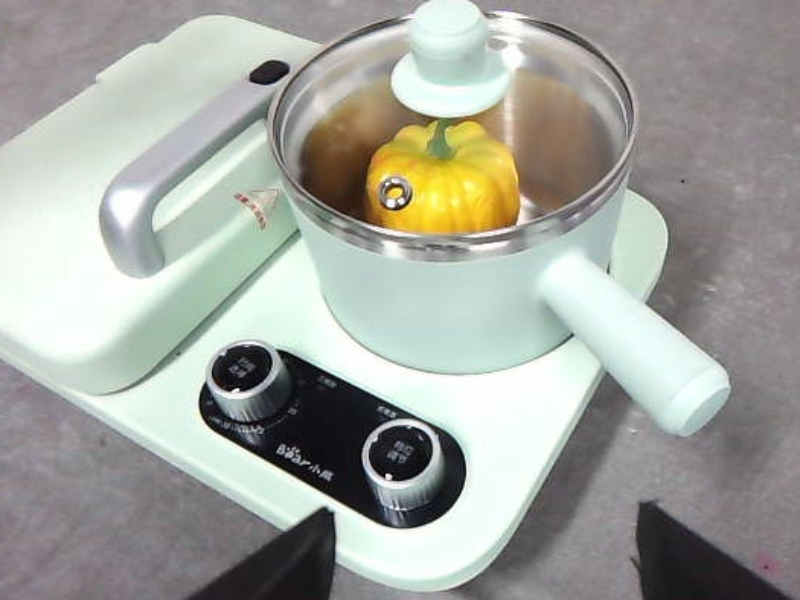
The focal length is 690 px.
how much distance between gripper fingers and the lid Estimated at 204 mm.
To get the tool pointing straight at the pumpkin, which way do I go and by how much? 21 mm to the left and 34 mm up to line up with the pumpkin.
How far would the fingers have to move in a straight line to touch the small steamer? I estimate 166 mm.
